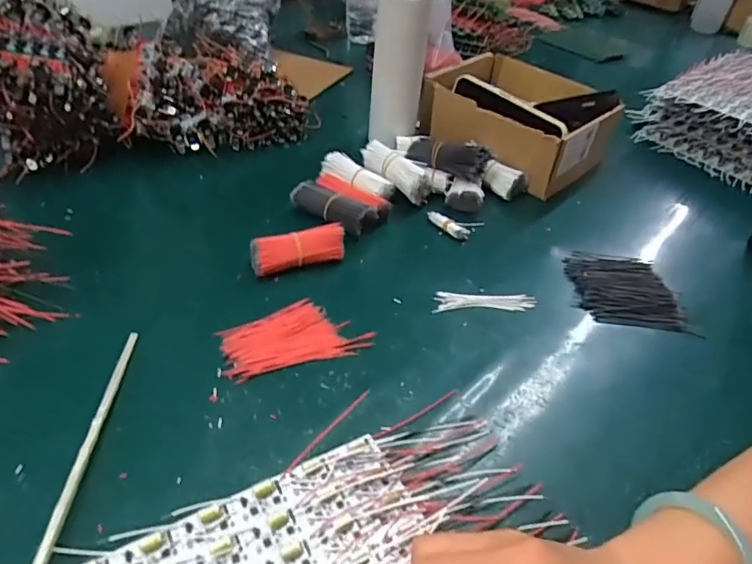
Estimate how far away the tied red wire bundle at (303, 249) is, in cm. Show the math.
Endpoints: (250, 259), (343, 241)
True size ≈ 9.2 cm
Size in the image = √((343 − 250)² + (259 − 241)²) = 95 px
Focal length ≈ 520 px
Distance from the camera = focal length × true size / size in the image = 520 × 9.2 / 95 = 50.4 cm
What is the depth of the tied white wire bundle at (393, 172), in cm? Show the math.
Endpoints: (361, 150), (426, 201)
True size ≈ 9.7 cm
Size in the image = √((426 − 361)² + (201 − 150)²) = 83 px
Distance from the camera = focal length × true size / size in the image = 520 × 9.7 / 83 = 60.8 cm
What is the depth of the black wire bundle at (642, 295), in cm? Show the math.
Endpoints: (563, 259), (704, 337)
True size ≈ 16.1 cm
Size in the image = √((704 − 563)² + (337 − 259)²) = 161 px
Distance from the camera = focal length × true size / size in the image = 520 × 16.1 / 161 = 52.0 cm
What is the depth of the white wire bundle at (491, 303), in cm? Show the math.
Endpoints: (438, 302), (536, 300)
True size ≈ 9.4 cm
Size in the image = √((536 − 438)² + (302 − 300)²) = 98 px
Distance from the camera = focal length × true size / size in the image = 520 × 9.4 / 98 = 49.9 cm
